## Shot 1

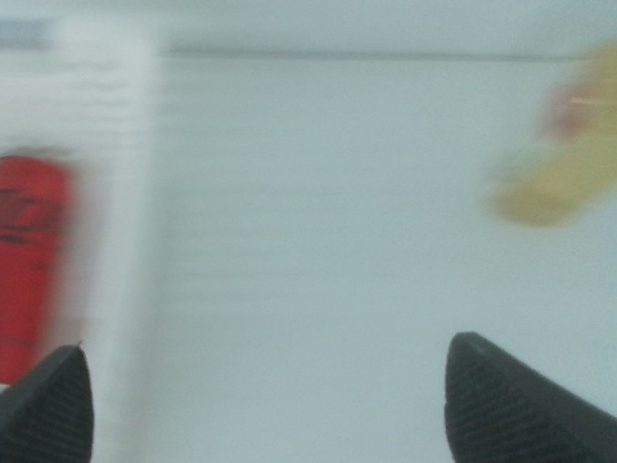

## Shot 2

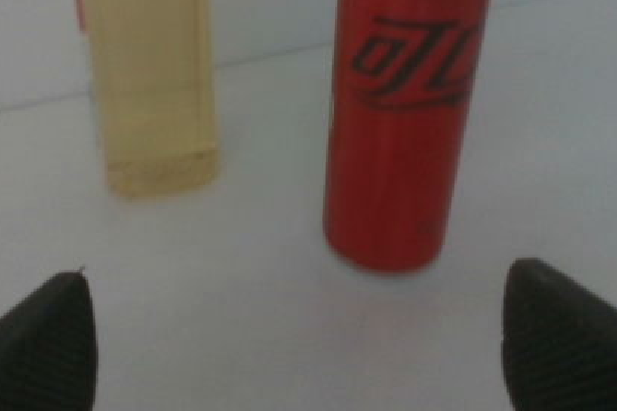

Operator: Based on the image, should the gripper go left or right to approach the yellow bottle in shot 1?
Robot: right
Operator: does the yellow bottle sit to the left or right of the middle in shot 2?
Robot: left
